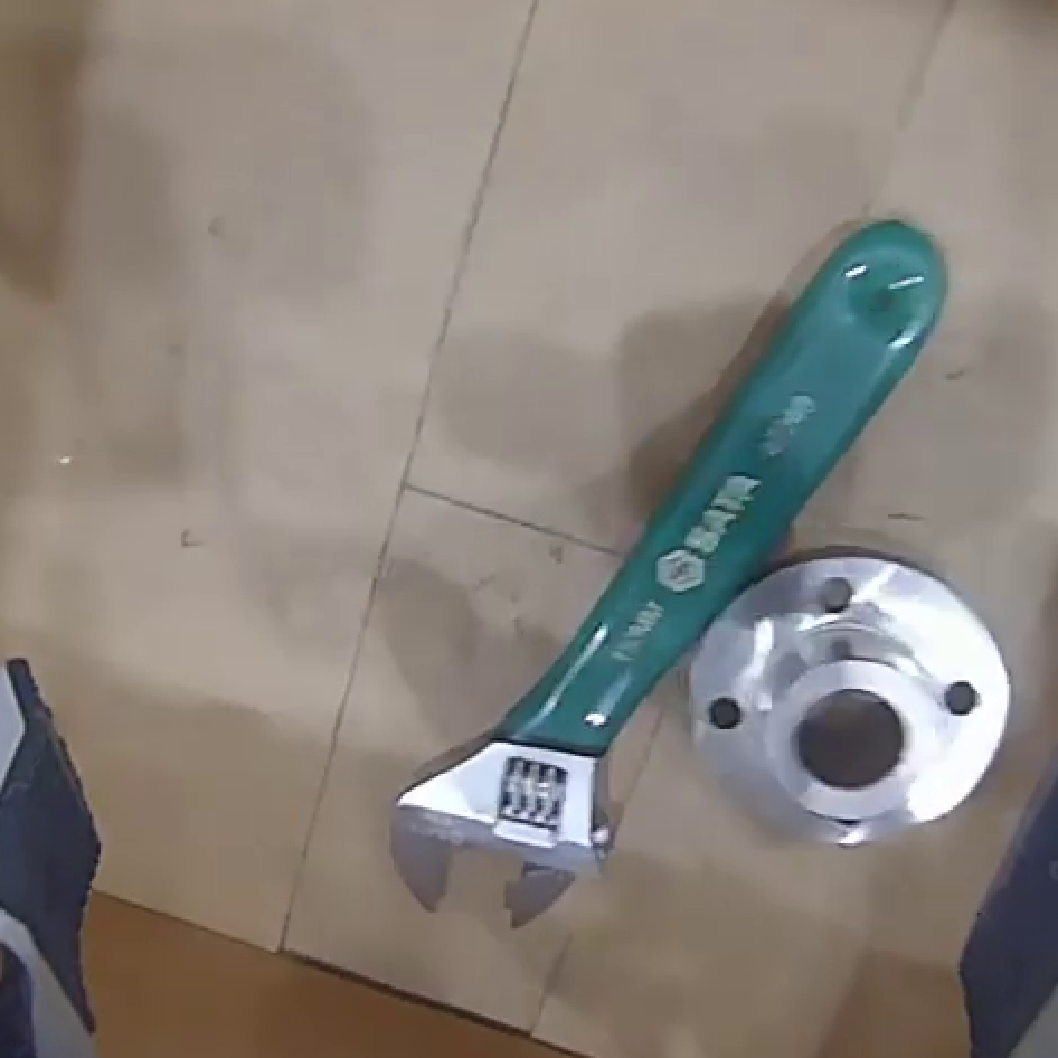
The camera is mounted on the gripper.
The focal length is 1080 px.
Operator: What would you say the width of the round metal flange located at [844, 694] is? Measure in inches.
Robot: Close to 2.2 inches.
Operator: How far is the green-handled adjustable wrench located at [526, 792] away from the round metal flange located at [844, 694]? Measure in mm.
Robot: About 64 millimetres, straight-line.
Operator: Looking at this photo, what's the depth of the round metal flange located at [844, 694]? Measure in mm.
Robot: It's about 188 millimetres away.
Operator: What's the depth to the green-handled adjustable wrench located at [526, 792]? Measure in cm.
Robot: Roughly 20.9 centimetres.
